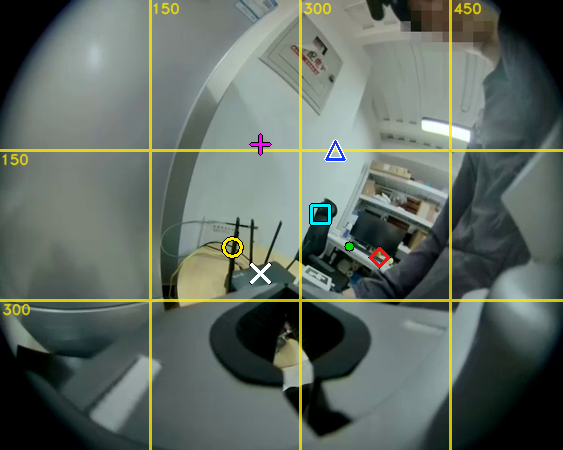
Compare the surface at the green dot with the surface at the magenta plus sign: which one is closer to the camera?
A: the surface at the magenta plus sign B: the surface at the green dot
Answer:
A: the surface at the magenta plus sign
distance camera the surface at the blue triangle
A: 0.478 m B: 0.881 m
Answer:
B: 0.881 m
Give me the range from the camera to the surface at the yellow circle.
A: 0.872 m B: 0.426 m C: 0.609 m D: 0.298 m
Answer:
D: 0.298 m
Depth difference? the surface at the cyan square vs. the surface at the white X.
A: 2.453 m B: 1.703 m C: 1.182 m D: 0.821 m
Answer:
D: 0.821 m
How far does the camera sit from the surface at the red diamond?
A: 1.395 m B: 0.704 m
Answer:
A: 1.395 m
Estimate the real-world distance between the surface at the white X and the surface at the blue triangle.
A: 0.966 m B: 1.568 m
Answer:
A: 0.966 m
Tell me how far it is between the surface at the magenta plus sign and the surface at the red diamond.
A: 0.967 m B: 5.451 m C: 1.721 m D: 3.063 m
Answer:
C: 1.721 m
